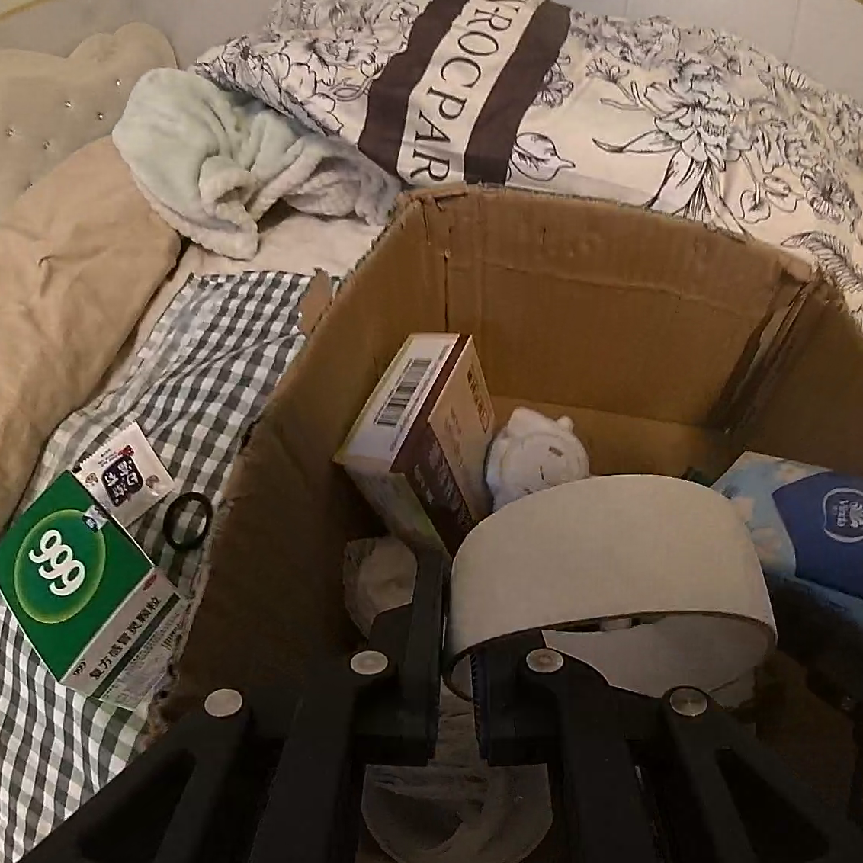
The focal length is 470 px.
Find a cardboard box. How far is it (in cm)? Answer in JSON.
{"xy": [413, 450], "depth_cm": 16.3}
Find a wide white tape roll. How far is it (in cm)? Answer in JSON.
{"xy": [659, 550], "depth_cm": 8.1}
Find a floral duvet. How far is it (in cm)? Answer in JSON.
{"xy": [692, 100], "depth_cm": 30.0}
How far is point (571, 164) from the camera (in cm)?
31.9
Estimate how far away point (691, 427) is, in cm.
29.5
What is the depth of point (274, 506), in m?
0.129
